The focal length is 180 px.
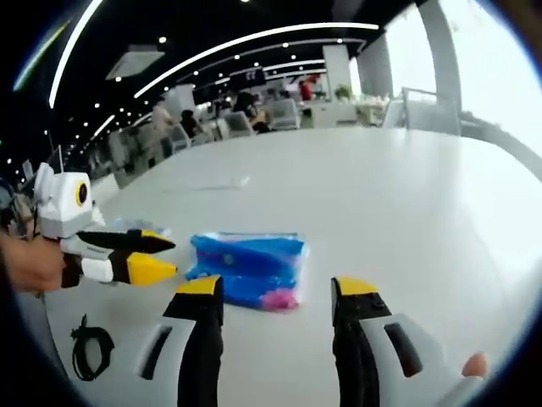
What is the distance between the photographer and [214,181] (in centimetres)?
46.0

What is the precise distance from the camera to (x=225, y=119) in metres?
2.250

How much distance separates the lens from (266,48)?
3.570 metres

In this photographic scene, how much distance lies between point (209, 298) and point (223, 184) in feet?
1.240

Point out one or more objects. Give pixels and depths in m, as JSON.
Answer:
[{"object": "white table", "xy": [406, 195], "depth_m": 0.261}]

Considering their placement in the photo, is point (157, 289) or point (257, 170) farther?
point (257, 170)

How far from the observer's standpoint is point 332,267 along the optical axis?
0.601 ft

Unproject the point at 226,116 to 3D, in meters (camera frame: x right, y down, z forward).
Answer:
(-0.651, -1.134, 2.201)

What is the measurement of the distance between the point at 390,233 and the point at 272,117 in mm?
3003

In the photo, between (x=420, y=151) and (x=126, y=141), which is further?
(x=126, y=141)

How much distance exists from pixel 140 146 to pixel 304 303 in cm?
552.3

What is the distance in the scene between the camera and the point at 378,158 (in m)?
0.414

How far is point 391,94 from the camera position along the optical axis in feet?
9.368

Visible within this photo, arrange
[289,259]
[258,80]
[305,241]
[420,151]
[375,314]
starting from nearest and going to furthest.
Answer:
[375,314] < [289,259] < [305,241] < [420,151] < [258,80]

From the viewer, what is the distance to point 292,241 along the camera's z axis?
17.4 centimetres

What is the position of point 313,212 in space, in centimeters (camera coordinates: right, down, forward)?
(6.1, 1.9, 27.6)

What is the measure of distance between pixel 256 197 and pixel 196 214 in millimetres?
124

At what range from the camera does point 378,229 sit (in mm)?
215
